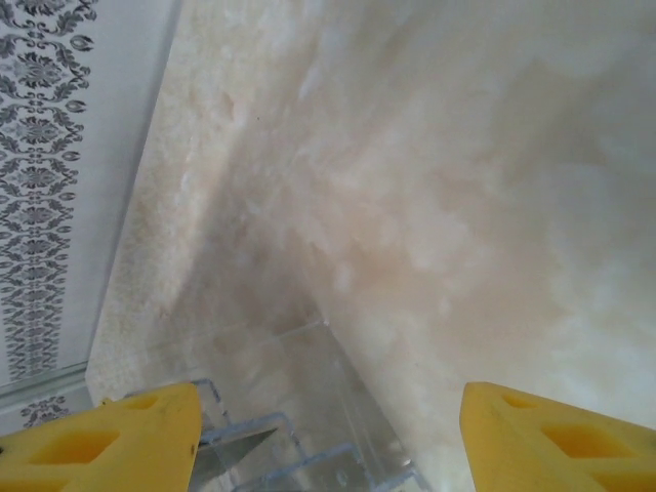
Query: Checking: how far is the surface at <410, 124> from my camera right now?
Result: Around 0.153 metres.
Query: How far away from the viewer does the surface at <239, 27> sit?
Result: It's roughly 0.221 metres from the lens.
Query: Give the depth of the surface at <350, 270> relative to the camera.
Result: Approximately 0.190 metres.
Query: Tell me the distance from the camera to the surface at <445, 50>.
Result: Looks like 0.138 metres.
Query: How far would I have to move to get from the surface at <350, 270> to the surface at <239, 27> in a straight line?
Result: ~0.148 metres
Query: What distance separates the surface at <445, 50> from the surface at <324, 211>?
Result: I get 0.088 metres.
Query: Does the surface at <375, 129> lie beyond 0.21 metres of the camera? Write 1 for yes and 0 for no.
Result: 0
Query: How far does the surface at <324, 211> lie from the point of view of this shot?
Result: 0.196 metres from the camera.
